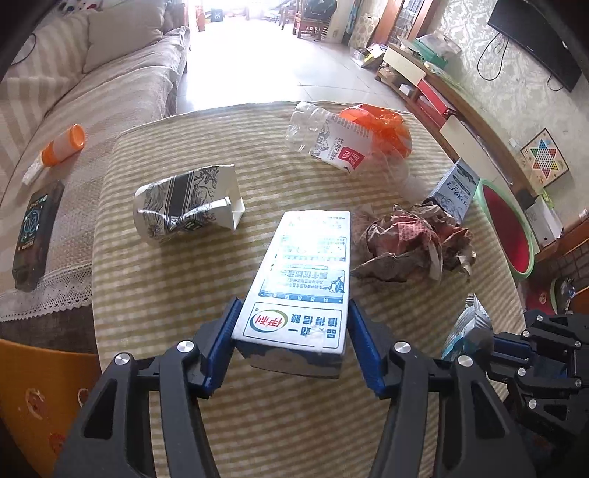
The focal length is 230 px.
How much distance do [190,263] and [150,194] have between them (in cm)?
6.6

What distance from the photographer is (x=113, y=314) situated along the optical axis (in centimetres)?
14.2

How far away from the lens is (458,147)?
3.337ft

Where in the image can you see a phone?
(35, 228)

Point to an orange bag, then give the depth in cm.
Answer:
(379,125), 20.9 cm

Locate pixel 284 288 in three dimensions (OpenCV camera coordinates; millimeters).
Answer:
(-5, 20, 111)

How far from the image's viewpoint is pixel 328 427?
13.8 centimetres

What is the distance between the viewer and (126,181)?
0.20 meters

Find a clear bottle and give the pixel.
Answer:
(324, 136)

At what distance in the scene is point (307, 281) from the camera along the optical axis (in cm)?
11.5

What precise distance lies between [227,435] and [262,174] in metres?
0.24

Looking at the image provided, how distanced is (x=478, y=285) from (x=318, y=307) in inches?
10.20

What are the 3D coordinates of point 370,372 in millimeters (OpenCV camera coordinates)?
(28, 47, 72)

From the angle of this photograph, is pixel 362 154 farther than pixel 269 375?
Yes

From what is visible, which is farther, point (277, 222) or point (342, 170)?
point (342, 170)

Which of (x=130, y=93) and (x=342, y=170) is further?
(x=130, y=93)

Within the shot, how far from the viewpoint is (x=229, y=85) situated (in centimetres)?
107.7

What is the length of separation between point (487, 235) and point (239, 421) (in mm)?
401

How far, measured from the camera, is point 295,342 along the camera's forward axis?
3.42 inches

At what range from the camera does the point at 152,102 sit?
15.11 inches

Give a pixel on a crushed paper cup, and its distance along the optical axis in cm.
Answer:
(184, 206), 16.6 cm
